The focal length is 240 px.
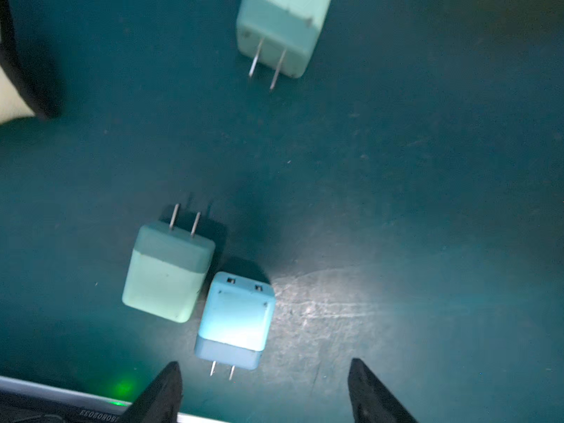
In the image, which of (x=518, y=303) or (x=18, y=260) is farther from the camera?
(x=518, y=303)

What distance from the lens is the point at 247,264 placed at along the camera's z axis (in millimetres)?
160

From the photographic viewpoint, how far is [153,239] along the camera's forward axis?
12.8 cm

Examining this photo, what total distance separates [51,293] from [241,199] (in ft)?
0.47

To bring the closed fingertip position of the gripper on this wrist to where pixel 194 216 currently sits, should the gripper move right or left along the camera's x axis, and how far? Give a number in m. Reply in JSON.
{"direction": "left", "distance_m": 0.052}

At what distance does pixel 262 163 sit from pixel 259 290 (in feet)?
0.24

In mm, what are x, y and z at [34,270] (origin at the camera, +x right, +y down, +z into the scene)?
(-165, 36, 144)

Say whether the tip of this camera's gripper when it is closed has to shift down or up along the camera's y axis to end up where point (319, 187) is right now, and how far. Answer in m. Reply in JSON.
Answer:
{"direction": "up", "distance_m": 0.069}

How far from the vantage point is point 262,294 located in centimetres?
13.9

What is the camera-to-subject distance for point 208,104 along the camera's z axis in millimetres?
146

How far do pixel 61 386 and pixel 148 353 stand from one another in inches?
2.69

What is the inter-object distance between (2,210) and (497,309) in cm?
34.9

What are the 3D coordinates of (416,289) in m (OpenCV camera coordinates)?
(0.097, 0.054, 0.177)

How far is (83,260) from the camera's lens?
14.7 centimetres

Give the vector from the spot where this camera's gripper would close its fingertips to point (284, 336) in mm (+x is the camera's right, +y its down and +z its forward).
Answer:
(8, 31, 77)

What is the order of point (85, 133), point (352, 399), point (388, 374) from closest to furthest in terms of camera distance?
point (352, 399) → point (85, 133) → point (388, 374)

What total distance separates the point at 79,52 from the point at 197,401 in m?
0.23

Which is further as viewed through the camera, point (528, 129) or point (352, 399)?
point (528, 129)

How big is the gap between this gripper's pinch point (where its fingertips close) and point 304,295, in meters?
0.08

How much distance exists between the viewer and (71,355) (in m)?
0.15

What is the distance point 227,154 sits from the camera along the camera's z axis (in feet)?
0.49

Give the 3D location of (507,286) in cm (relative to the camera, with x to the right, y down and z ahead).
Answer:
(16.5, 5.2, 18.4)

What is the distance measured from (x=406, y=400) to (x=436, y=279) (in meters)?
0.10

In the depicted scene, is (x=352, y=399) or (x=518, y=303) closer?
(x=352, y=399)

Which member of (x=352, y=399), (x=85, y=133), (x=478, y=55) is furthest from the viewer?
(x=478, y=55)

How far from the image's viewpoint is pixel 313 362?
0.572ft

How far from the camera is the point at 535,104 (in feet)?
0.56
